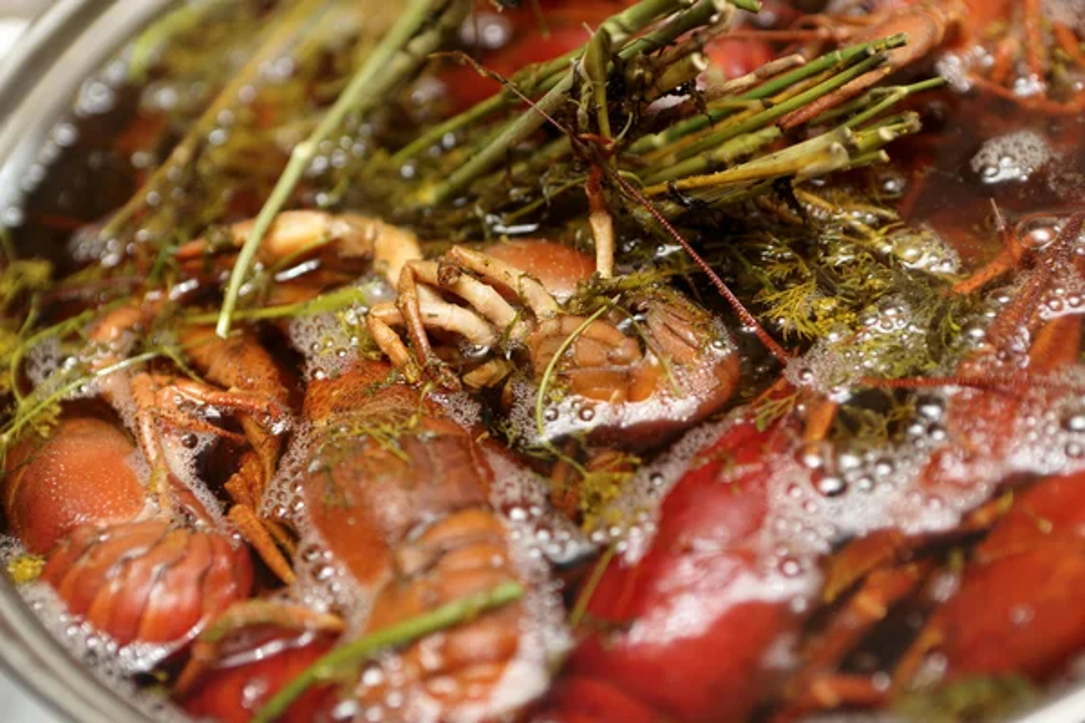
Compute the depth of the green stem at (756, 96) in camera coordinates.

Approximately 12 in.

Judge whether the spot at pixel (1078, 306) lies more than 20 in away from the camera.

No

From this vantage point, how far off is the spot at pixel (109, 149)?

Roughly 15 in.

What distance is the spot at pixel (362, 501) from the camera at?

Roughly 11 in.

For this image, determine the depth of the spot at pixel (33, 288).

14 in from the camera.

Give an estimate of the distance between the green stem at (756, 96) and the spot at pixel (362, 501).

Close to 4 in.

